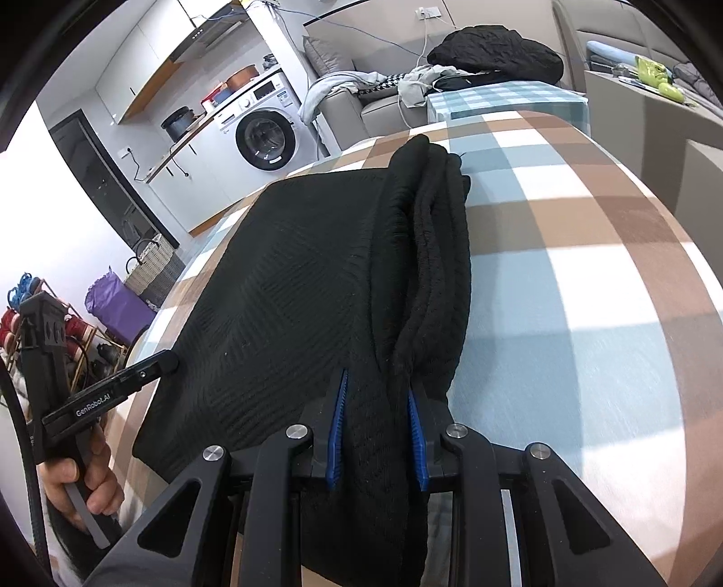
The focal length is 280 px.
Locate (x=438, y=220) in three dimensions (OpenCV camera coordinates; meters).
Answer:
(0.046, -0.064, 0.183)

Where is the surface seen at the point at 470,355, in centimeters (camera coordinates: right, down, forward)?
(5.4, 2.4, 14.5)

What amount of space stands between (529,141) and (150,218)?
10.471ft

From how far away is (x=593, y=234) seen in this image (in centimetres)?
15.2

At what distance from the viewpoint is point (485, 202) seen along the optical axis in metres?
0.219

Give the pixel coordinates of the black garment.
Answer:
(293, 293)

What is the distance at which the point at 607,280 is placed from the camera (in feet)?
0.421

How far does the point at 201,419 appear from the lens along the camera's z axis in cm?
16.5

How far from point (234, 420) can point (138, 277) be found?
1.601 metres

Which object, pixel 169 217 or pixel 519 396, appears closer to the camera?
pixel 519 396

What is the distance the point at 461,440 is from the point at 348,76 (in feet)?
6.081

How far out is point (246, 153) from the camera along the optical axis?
1675mm

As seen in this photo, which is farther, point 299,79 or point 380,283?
point 299,79

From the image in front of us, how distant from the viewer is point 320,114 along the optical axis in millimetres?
1361

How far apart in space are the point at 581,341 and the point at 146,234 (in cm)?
354.7

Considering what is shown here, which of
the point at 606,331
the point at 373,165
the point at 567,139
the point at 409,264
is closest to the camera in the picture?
the point at 606,331

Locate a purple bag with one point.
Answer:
(117, 307)

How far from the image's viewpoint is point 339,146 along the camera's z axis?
151.7cm

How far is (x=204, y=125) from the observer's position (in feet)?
4.968
